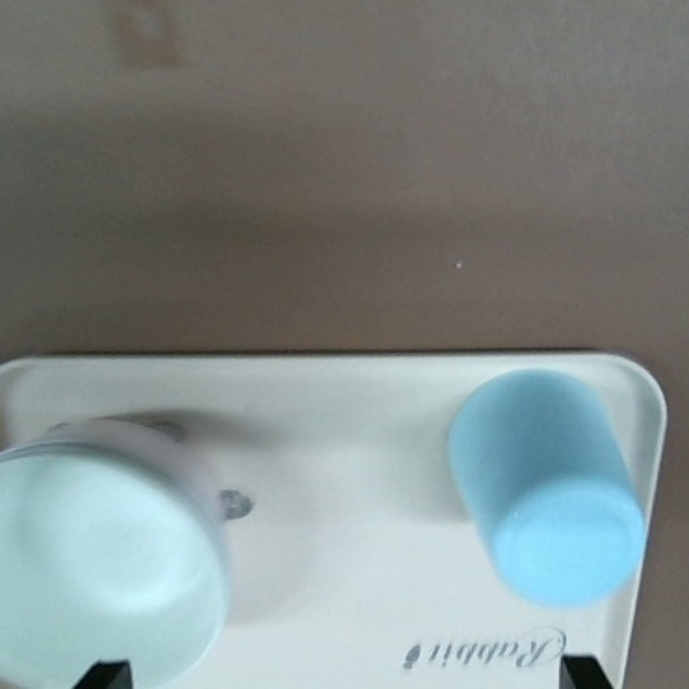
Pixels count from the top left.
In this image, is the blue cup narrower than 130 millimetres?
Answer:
Yes
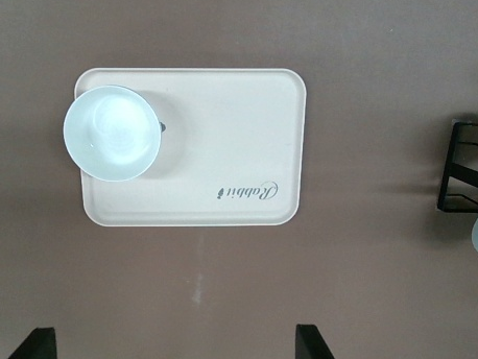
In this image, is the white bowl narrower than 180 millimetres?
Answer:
Yes
